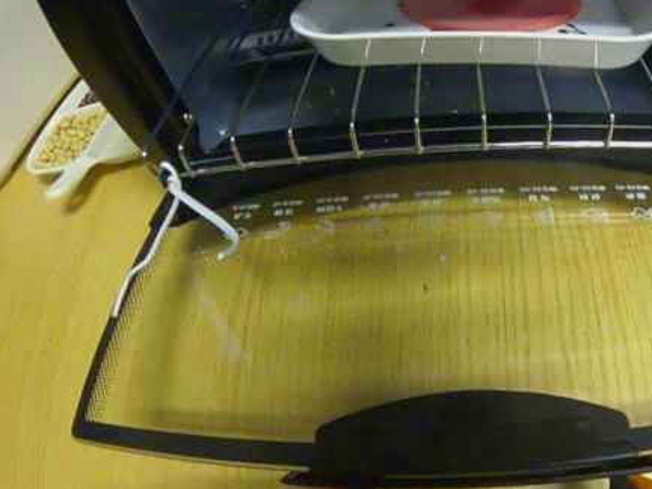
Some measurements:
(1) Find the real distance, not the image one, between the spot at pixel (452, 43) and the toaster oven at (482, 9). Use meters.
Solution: 0.036
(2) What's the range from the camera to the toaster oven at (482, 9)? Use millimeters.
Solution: 183
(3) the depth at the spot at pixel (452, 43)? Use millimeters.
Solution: 168
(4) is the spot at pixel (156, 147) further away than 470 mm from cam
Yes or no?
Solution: no
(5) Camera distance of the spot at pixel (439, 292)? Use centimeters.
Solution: 19.9
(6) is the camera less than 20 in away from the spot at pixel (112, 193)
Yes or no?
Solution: yes
